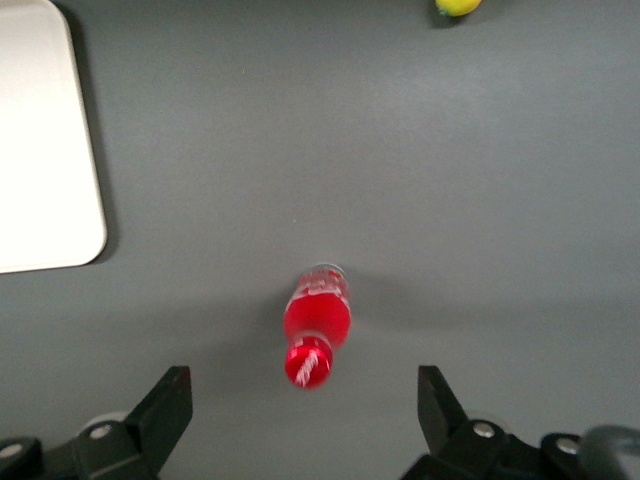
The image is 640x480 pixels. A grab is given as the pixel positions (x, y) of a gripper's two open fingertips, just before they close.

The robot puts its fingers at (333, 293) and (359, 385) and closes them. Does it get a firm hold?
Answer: No

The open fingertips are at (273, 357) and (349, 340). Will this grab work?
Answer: Yes

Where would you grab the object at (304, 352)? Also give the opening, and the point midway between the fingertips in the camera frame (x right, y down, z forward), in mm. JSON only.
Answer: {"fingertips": [[261, 319], [363, 363]], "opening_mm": 72, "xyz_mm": [-8, 65, 248]}

